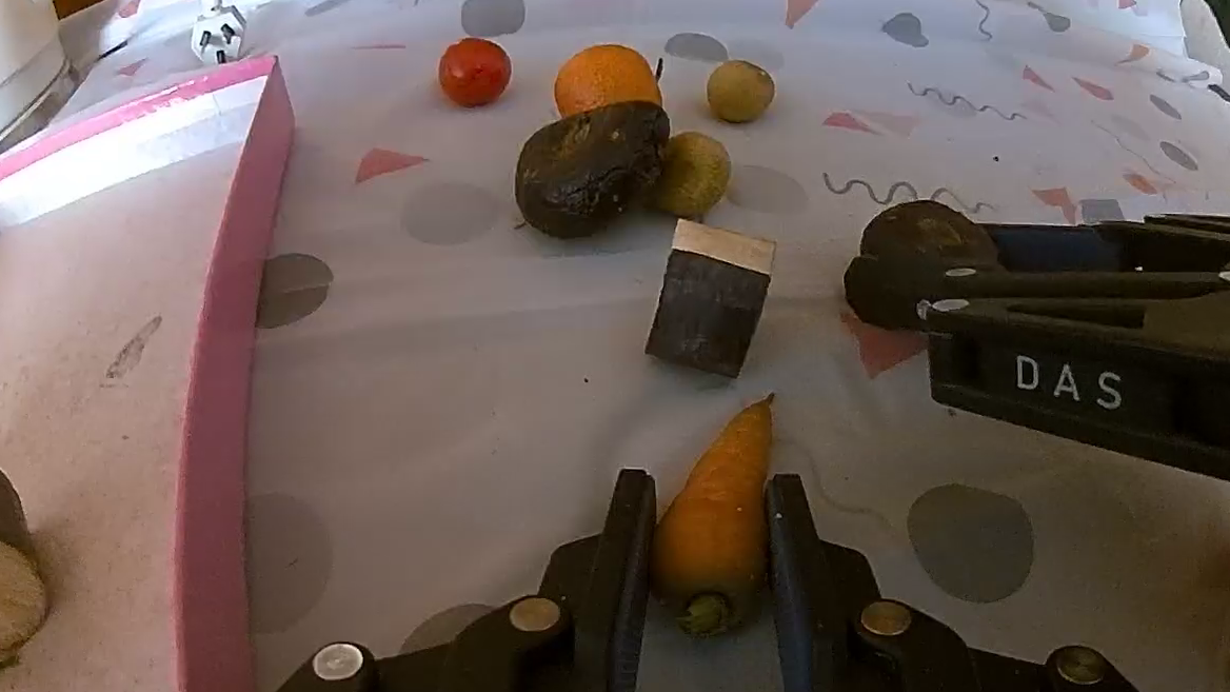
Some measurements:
Input: The cut dark chunk wider than 0.045 meters? Yes or no?
Output: no
Input: The spot occupied by the tomato @ column 475, row 71 is where the pink box @ column 237, row 327 needs to end up; what move in the camera's left/right, up/down and forward/back directions gets it there? Report lengths in metres.
Output: right 0.022, up 0.096 and forward 0.100
Input: In relation to the pink box @ column 237, row 327, is the dark lumpy root right or left in the image?
Output: right
Input: Horizontally in the photo, is the path from the orange carrot to the pink box @ column 237, row 327 to the right or to the left?
Output: left
Input: Is the pink box @ column 237, row 327 sitting left or right of the cut dark chunk in the photo?
Output: left
Input: Measured from the camera, is the cut dark chunk farther or closer than the tomato @ column 475, row 71?
Output: closer
Input: Is the orange carrot wider than 0.035 meters in width? Yes or no?
Output: no
Input: If someone dragged the orange carrot to the tomato @ column 475, row 71, would that drag bring the object closer to the camera or farther from it?
Output: farther
